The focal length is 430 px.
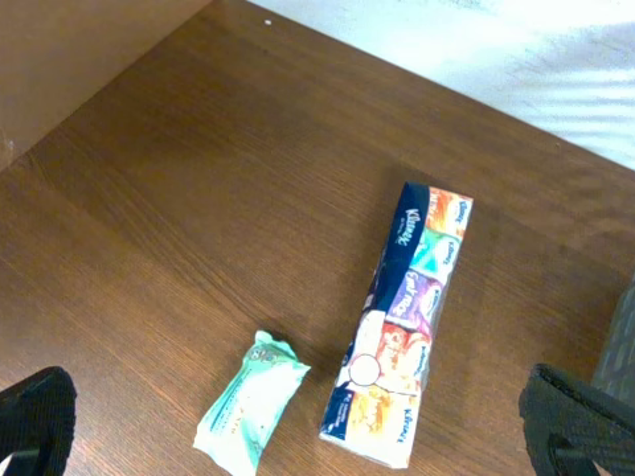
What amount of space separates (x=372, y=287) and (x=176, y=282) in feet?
0.700

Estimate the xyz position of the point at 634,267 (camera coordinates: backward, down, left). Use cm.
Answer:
(-47.1, 3.3, -34.9)

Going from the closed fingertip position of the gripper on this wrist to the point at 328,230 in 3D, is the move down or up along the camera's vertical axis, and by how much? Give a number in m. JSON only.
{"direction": "up", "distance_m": 0.042}

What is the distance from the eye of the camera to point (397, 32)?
0.583 metres

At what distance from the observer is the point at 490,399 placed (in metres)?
0.408

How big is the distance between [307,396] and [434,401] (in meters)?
0.121

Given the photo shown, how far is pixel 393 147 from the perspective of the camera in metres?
0.553

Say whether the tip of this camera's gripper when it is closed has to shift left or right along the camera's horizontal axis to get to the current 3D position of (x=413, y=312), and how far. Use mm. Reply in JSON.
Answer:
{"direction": "right", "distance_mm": 88}

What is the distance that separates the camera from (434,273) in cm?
40.4

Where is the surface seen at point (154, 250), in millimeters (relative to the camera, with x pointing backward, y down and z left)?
(-488, 14, 186)

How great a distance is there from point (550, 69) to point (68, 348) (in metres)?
0.617

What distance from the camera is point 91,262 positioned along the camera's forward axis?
0.482m

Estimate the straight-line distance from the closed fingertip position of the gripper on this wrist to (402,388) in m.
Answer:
0.287

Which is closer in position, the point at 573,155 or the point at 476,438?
the point at 476,438

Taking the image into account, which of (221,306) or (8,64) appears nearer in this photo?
(221,306)

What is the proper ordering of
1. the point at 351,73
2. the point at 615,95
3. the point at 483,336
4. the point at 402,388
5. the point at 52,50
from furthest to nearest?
the point at 351,73 → the point at 52,50 → the point at 615,95 → the point at 483,336 → the point at 402,388

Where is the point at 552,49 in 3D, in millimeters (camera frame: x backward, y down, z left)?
(-481, -212, -264)

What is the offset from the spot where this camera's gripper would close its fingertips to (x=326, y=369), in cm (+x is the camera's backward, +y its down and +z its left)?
(-32.9, 9.6, -1.0)

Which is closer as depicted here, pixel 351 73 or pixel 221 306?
pixel 221 306

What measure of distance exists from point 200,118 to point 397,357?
1.345 feet

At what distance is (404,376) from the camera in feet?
1.184

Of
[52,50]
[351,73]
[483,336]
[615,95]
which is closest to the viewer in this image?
[483,336]

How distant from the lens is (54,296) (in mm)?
463

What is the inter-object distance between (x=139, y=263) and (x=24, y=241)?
0.146 m

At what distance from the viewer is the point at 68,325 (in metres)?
0.448

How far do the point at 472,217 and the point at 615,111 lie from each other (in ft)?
0.664

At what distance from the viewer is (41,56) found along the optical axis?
0.519 meters
